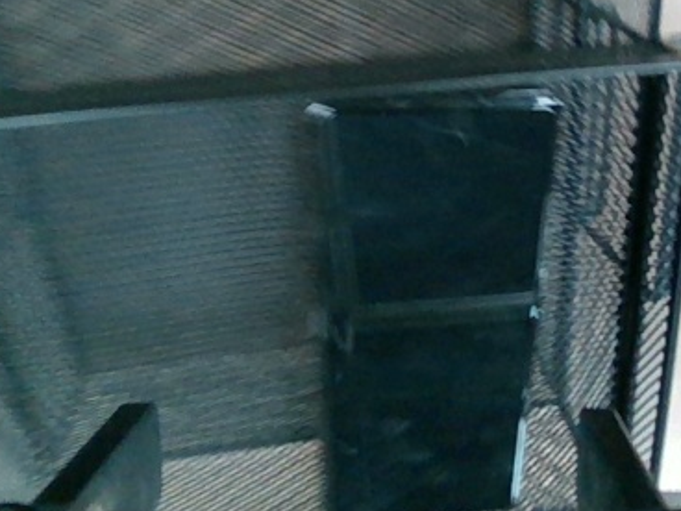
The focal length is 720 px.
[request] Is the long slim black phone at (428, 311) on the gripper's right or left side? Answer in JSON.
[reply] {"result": "right"}
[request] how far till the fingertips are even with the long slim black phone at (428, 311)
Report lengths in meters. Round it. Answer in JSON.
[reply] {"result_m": 0.06}
